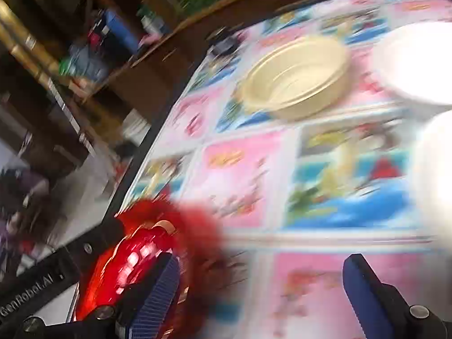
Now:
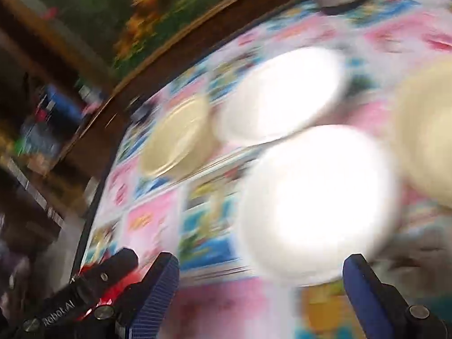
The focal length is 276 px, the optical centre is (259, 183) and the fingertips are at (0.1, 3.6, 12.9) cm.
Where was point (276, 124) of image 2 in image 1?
[433, 89]
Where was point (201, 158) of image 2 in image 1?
[323, 103]
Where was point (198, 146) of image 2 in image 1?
[330, 87]
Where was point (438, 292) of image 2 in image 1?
out of view
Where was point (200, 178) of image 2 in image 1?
[322, 125]
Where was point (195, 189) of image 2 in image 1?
[313, 136]
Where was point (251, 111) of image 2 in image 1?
[399, 67]
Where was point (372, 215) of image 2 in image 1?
out of view
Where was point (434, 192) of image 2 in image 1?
out of view
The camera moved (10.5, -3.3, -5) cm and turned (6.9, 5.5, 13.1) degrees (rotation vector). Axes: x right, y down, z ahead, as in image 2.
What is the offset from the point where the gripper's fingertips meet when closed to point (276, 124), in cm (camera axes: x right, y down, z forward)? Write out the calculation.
Match in image 1: (433, 89)
Lens distortion: too large to triangulate
Estimated depth ~ 32.1 cm
Right of the camera = (x - centre x) * depth / focal length = (276 - 259) * 32.1 / 276 = 2.0 cm
Down from the camera = (y - centre y) * depth / focal length = (124 - 183) * 32.1 / 276 = -6.9 cm
From the fingertips = (right, down, depth) - fingertips = (2.0, -6.9, 32.1) - (0.1, 3.6, 12.9) = (1.9, -10.5, 19.2) cm
Between the fingers? no
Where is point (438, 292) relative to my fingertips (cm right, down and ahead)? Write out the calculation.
Match in image 1: out of view, so can't triangulate
Estimated depth ~ 14.6 cm
Right of the camera ~ 12.0 cm
Down from the camera ~ 7.3 cm
From the fingertips = (right, down, depth) - fingertips = (12.0, 7.3, 14.6) - (0.1, 3.6, 12.9) = (11.9, 3.7, 1.7) cm
Between the fingers? no
